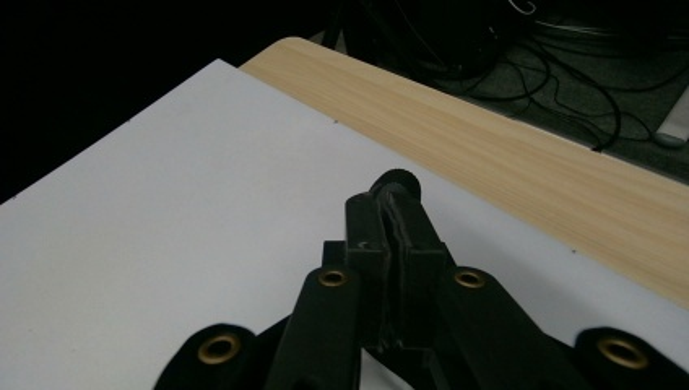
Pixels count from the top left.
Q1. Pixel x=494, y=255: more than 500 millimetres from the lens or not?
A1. no

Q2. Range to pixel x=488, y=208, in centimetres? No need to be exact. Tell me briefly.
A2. In camera coordinates, pixel x=488, y=208 has a depth of 23 centimetres.

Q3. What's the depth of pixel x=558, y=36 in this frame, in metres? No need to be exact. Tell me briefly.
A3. Seen from the camera, pixel x=558, y=36 lies at a depth of 1.36 metres.

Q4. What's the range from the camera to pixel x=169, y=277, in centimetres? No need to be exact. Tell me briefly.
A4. The depth of pixel x=169, y=277 is 25 centimetres.

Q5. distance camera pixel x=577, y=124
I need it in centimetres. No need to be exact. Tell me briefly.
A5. The camera is separated from pixel x=577, y=124 by 110 centimetres.

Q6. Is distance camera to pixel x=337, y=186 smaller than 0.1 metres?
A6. no

